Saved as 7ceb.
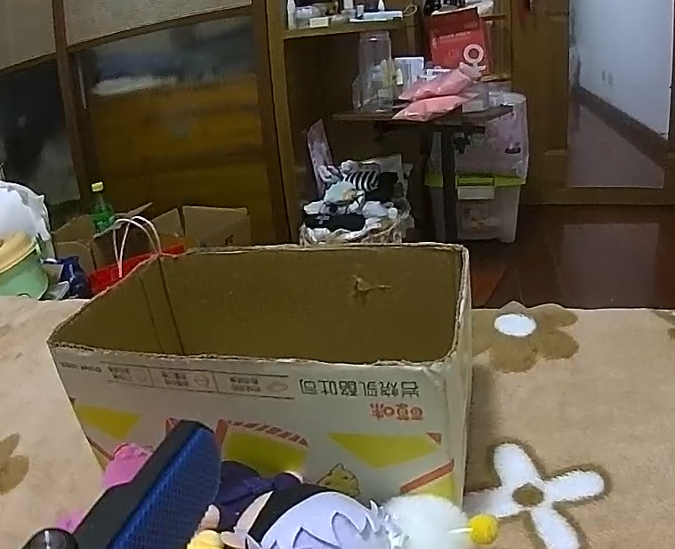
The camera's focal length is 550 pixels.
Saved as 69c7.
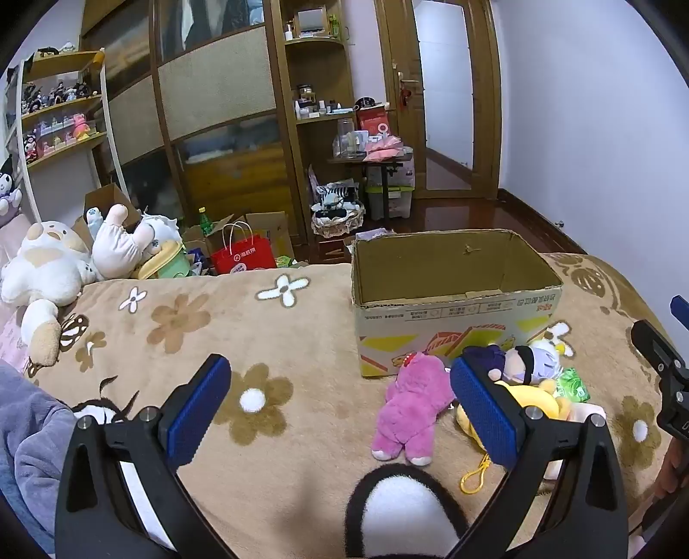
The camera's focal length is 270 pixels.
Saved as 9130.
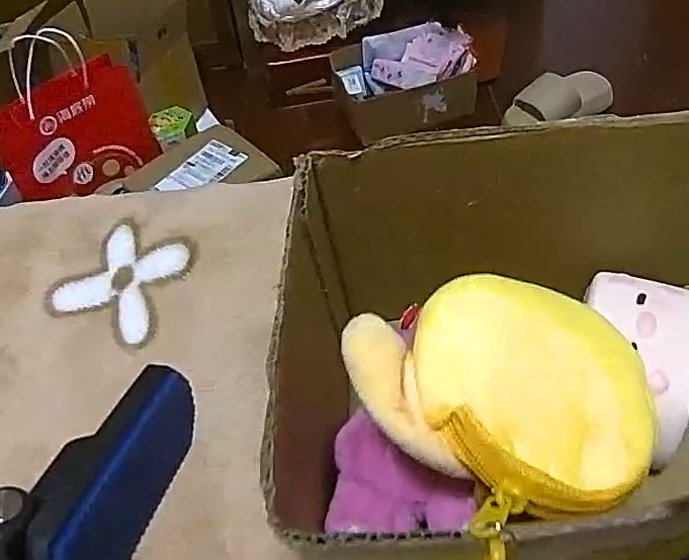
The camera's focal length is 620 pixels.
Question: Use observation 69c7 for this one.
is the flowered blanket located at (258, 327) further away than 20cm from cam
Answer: yes

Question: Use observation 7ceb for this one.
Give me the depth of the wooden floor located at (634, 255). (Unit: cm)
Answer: 153.2cm

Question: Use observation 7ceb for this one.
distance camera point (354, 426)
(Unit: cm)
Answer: 26.1cm

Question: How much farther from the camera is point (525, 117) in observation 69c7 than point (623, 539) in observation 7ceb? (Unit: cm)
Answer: 101.9cm

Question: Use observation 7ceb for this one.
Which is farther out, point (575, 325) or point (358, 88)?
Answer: point (358, 88)

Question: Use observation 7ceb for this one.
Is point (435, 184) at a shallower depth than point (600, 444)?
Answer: no

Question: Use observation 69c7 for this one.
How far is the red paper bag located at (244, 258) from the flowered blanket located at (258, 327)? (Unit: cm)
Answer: 64.1cm

